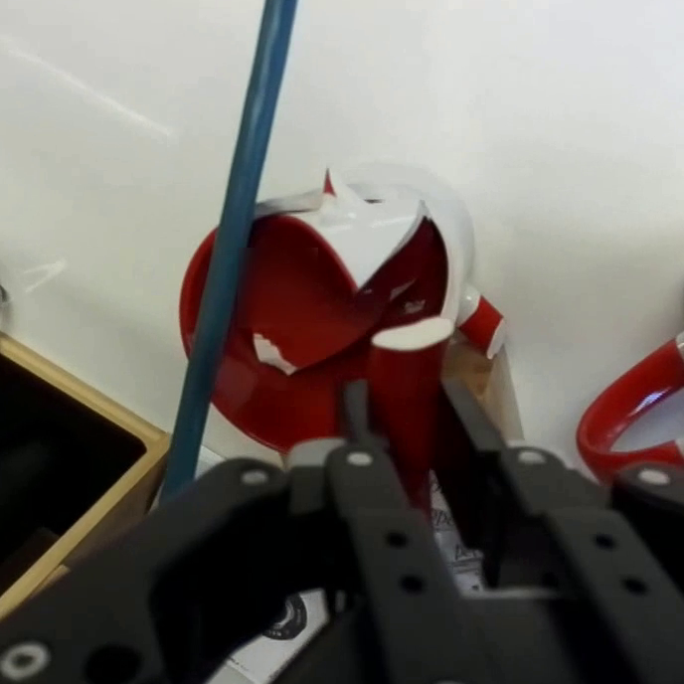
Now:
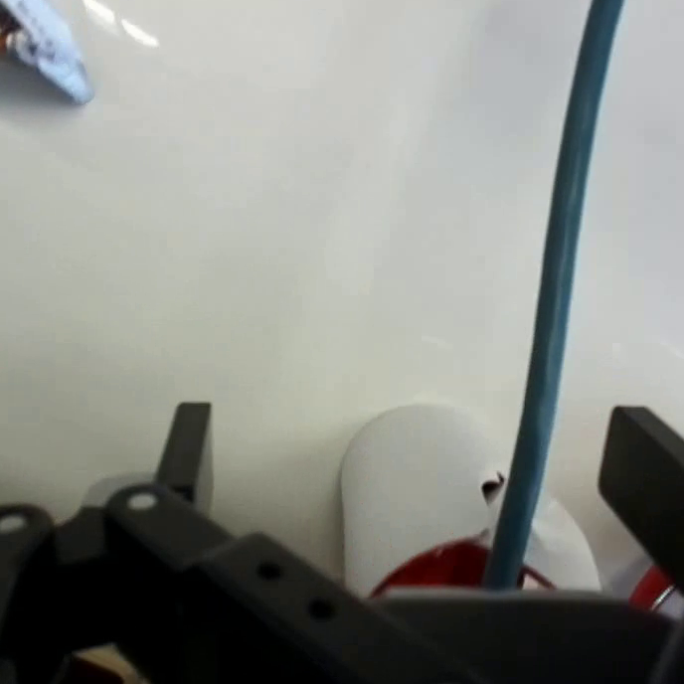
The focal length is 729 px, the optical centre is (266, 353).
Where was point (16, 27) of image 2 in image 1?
out of view
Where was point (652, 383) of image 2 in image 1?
[647, 121]
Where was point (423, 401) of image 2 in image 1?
[380, 160]
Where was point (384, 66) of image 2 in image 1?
out of view
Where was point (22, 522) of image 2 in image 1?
on the gripper
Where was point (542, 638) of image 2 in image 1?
on the gripper
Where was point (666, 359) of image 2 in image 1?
[662, 88]
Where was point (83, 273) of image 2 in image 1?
[72, 51]
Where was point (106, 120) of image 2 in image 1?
out of view
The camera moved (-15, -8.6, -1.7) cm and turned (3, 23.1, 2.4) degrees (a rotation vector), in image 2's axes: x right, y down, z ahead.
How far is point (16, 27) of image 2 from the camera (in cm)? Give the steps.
Match in image 1: out of view, so can't triangulate
Depth ≈ 23.8 cm
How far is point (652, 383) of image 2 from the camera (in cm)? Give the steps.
Match in image 1: (647, 121)
Lens distortion: small
Without the rotation = (647, 121) rotated by (-3, -23.1, -2.4) degrees = (313, 177)
Disparity in x = 313 - 652 = -339 px
Pixels from centre = 313 - 266 = 47 px
Depth = (focal length · move right - pixels from centre · move ahead) / disparity = (729 · (-15) - 47 · (-1.7)) / (-339) = (-10935 - (-79.9)) / (-339) = -10855.1 / (-339) = 32.0 cm
